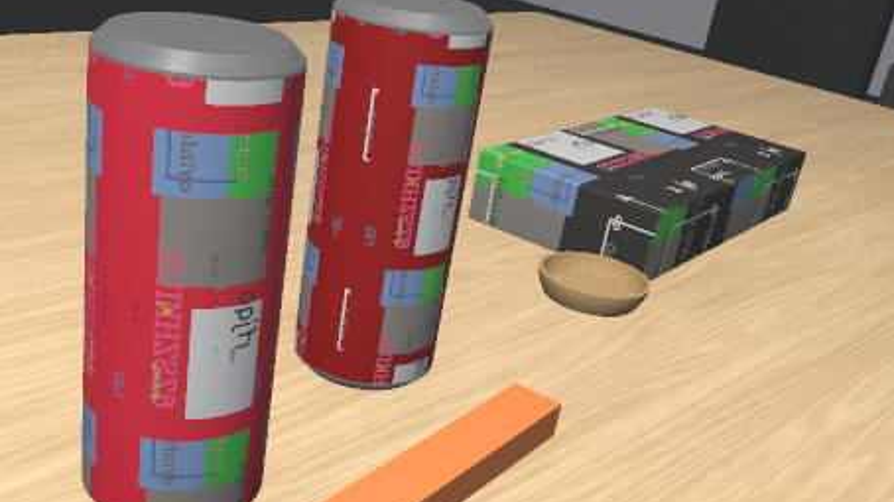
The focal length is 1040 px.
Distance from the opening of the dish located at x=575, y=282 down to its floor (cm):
0.9
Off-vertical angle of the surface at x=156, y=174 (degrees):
0
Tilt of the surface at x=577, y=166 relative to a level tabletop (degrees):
0
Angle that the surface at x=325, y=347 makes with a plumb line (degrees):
0
